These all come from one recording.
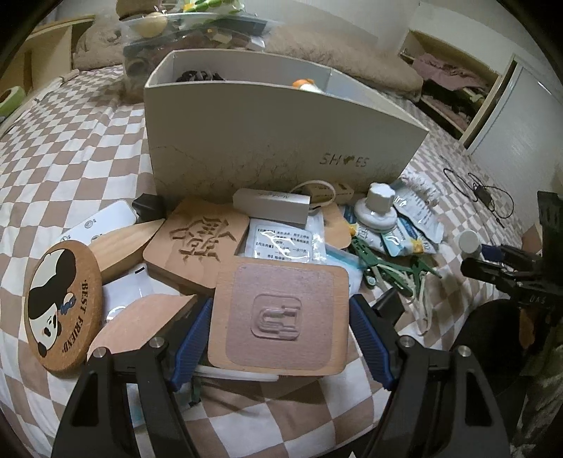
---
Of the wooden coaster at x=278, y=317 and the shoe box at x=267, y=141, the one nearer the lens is the wooden coaster.
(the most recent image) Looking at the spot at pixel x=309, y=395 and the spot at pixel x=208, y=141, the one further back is the spot at pixel x=208, y=141.
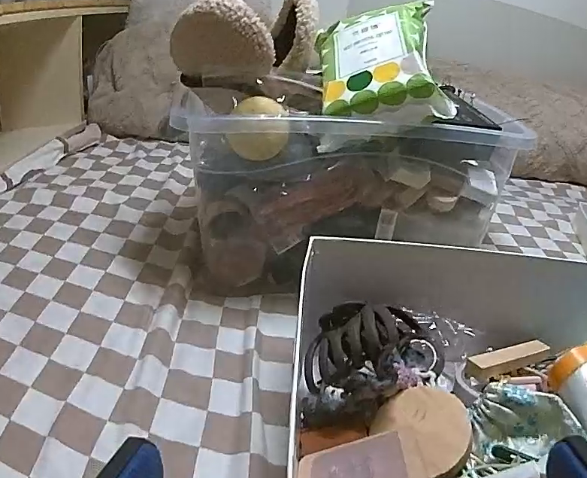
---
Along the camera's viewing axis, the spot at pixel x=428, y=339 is 34.4 cm out.
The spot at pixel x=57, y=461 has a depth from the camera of 26.2 cm.
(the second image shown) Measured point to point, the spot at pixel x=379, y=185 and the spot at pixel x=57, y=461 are 37.3 cm apart.
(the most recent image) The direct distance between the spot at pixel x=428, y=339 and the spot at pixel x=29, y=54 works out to 101.2 cm.
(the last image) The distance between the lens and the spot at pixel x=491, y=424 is 26.4 cm.
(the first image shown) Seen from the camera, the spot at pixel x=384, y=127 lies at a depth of 17.8 cm.
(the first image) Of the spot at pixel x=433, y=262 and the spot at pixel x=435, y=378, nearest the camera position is the spot at pixel x=435, y=378.
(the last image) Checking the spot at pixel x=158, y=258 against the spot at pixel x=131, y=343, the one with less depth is the spot at pixel x=131, y=343.
